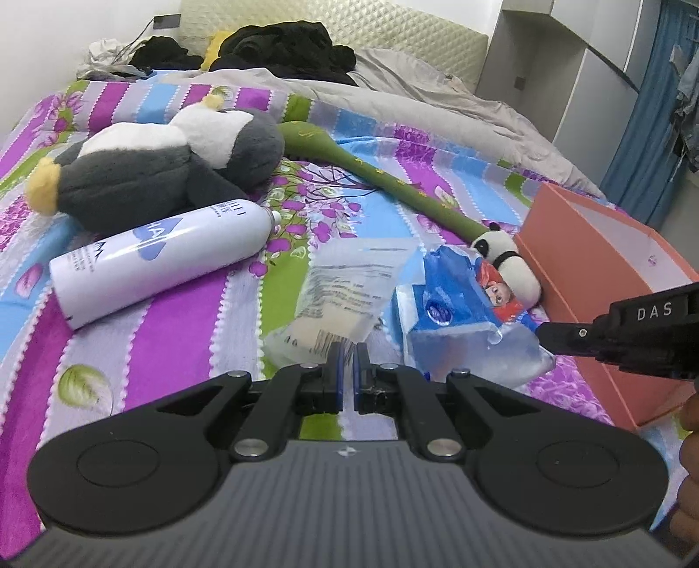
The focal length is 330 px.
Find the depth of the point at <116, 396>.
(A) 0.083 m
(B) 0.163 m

(B) 0.163 m

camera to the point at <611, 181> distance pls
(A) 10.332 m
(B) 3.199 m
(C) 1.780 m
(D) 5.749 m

(C) 1.780 m

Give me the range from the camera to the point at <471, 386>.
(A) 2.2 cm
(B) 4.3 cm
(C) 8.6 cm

(C) 8.6 cm

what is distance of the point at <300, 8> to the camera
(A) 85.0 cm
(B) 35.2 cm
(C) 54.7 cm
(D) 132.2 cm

(D) 132.2 cm

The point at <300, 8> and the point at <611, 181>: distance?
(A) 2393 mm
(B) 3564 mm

(A) 2393 mm

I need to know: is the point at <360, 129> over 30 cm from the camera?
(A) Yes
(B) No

(A) Yes

